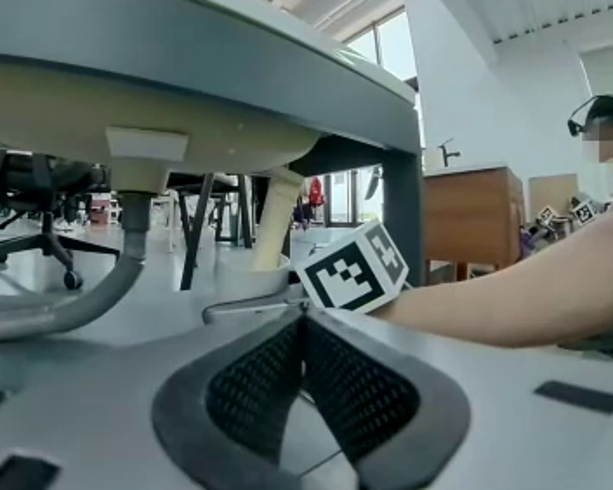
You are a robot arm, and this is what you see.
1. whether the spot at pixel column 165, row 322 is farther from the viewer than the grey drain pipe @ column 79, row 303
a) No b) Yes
b)
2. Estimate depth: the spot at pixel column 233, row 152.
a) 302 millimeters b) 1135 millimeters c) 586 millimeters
a)
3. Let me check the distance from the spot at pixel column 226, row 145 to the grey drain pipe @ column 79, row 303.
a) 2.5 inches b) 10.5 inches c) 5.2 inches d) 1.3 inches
b)
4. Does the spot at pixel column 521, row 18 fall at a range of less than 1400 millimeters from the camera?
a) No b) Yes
a)
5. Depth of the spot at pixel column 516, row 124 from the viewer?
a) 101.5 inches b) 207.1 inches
a)
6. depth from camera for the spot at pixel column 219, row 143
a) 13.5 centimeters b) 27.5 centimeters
b)
